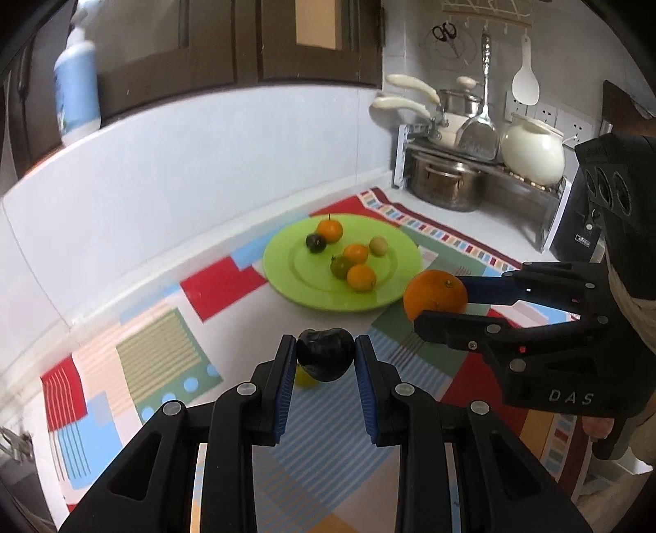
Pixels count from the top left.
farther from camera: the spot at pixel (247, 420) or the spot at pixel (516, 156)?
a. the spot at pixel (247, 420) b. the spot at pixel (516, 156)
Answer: b
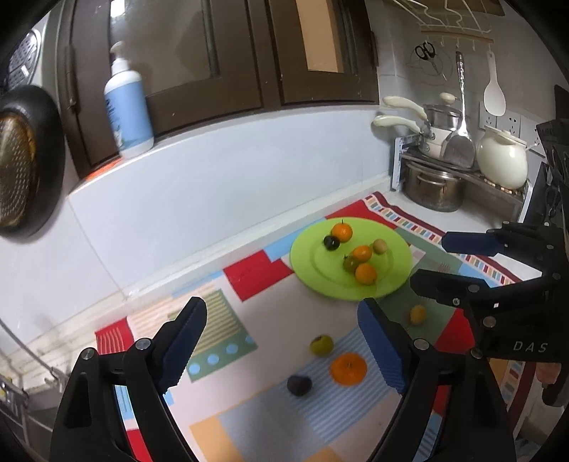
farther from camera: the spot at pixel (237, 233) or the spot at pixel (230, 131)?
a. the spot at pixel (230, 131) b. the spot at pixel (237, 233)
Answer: b
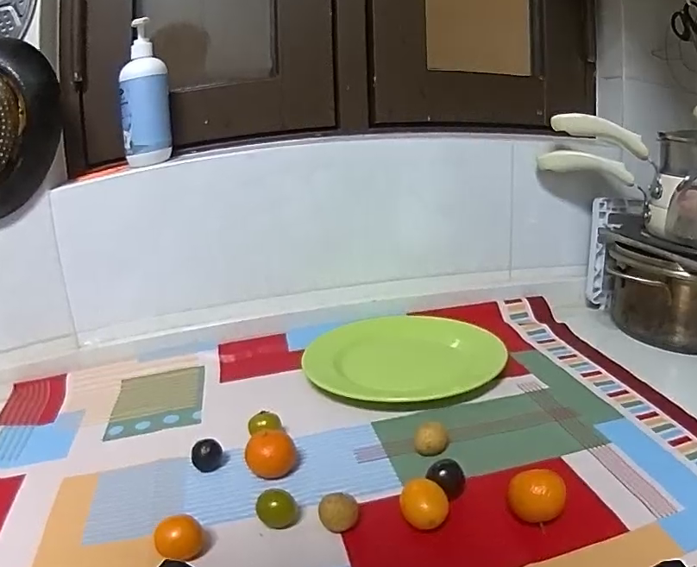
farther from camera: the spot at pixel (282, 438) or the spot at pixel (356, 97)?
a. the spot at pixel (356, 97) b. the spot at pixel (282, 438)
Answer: a
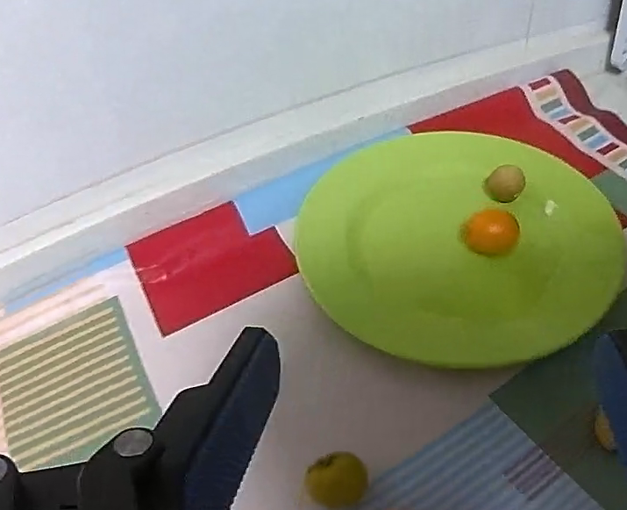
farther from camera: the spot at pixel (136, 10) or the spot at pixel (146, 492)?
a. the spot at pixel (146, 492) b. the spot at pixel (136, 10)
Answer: b
